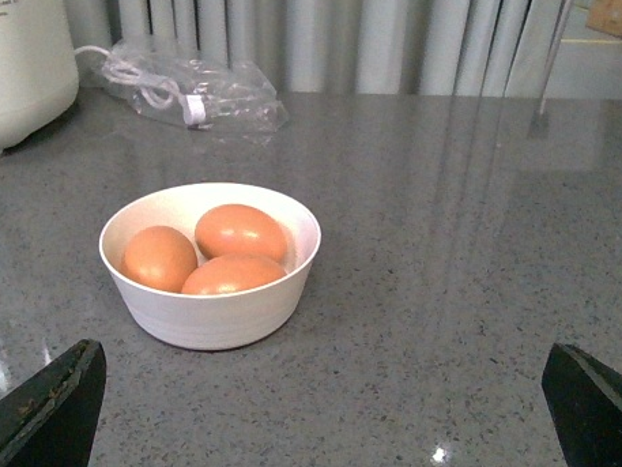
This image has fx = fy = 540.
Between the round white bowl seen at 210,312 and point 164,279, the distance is 0.039 metres.
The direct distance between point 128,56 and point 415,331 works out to 0.512 metres.
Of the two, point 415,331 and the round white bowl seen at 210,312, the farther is point 415,331.
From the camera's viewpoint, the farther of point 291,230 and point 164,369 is point 291,230.
